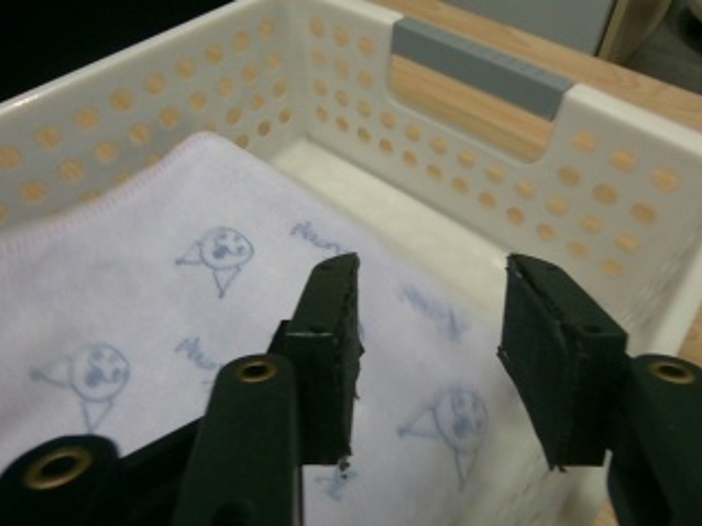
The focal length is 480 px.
[request] From where this photo was taken, how far away is the surface at (343, 364) in cm?
[reply] 7.7
[request] how far away is the surface at (69, 193) from the camera in this shot
In cm, please.
[reply] 19.8
[request] Depth check: which is nearer the camera, the surface at (139, 257) or the surface at (380, 402)?
[reply] surface at (380, 402)
[request] Please verify whether the lens is less than 50 centimeters from the surface at (345, 97).
[reply] yes
[request] Between the surface at (431, 421) and the surface at (575, 305), which is at greater depth?
[reply] surface at (431, 421)
